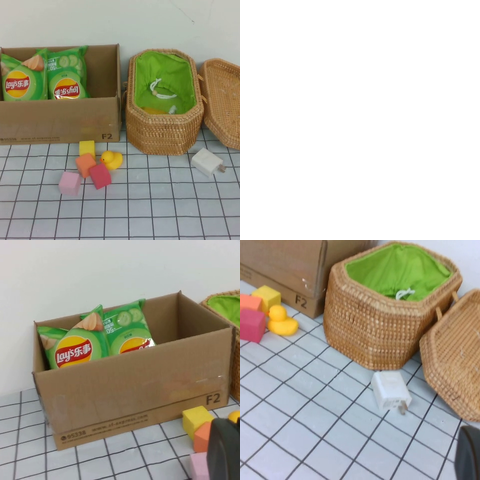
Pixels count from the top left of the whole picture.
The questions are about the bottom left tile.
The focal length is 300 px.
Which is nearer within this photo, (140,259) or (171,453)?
(171,453)

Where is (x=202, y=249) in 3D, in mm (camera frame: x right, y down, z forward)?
(163, -220, 613)

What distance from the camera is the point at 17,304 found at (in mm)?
569

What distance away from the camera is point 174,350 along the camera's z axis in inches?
17.88

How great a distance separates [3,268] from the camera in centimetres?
53.4

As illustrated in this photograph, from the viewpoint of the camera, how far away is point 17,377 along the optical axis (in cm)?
64.8

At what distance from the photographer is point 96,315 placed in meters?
0.57

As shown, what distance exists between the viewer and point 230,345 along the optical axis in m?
0.48

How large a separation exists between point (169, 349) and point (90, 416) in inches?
6.42

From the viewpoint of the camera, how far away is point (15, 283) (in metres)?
0.55

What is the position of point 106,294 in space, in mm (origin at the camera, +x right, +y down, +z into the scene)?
(-27, -131, 606)

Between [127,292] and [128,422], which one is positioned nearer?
[128,422]

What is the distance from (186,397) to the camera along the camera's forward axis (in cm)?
51.2

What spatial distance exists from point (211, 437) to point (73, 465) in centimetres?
40.2

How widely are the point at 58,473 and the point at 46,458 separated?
0.141 feet

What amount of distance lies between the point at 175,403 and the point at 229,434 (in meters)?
0.43
